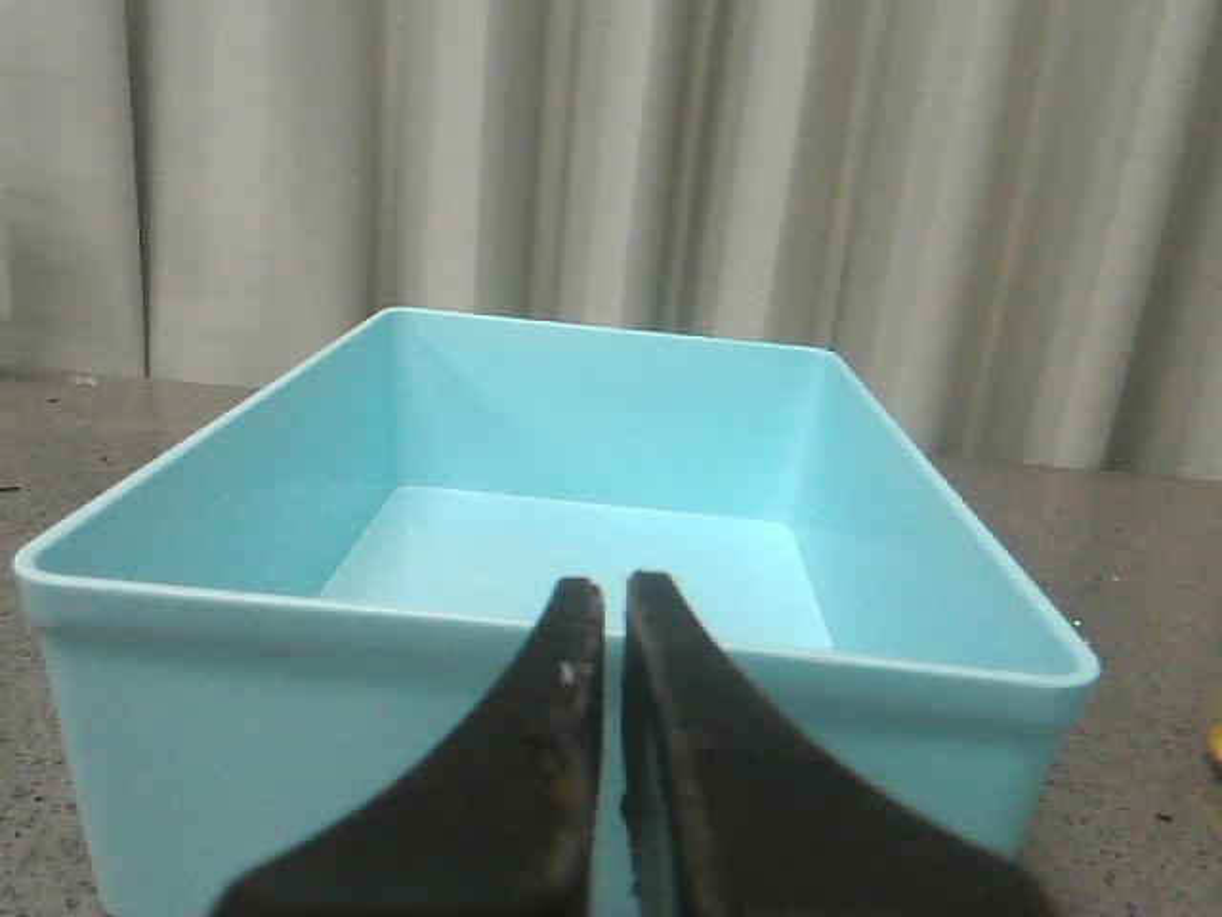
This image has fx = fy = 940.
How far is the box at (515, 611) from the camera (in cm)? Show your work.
Actual span ≈ 23.1 cm
Edge pixels: (31, 614), (1055, 609)
Span in the image = √((1055 - 31)² + (614 - 609)²) = 1024 px
Distance from the camera = focal length × actual span / span in the image = 940 × 23.1 / 1024 = 21.2 cm
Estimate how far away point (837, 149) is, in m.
0.657
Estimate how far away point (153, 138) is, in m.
0.628
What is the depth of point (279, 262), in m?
0.643
